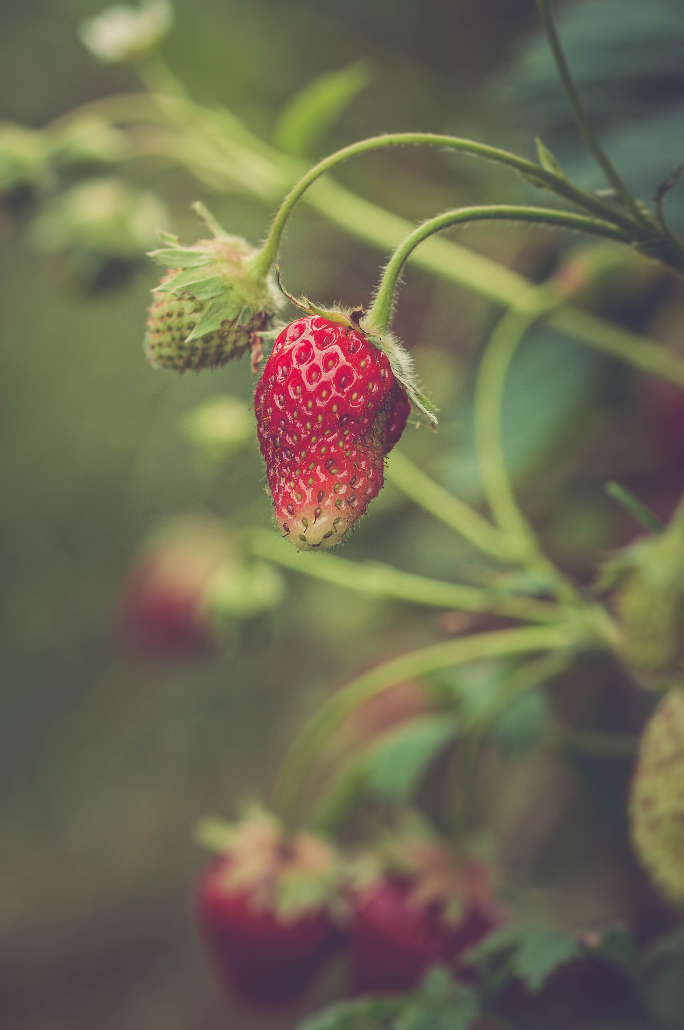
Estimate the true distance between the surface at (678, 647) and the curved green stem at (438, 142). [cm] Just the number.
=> 8.4
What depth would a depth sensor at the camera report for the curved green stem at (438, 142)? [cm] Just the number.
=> 14.2
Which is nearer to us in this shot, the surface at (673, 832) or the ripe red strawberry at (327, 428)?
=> ripe red strawberry at (327, 428)
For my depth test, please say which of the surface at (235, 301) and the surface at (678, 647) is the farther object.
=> surface at (678, 647)
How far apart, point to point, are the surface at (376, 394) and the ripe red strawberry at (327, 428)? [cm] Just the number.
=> 0.7
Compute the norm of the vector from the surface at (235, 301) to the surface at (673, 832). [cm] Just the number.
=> 9.9
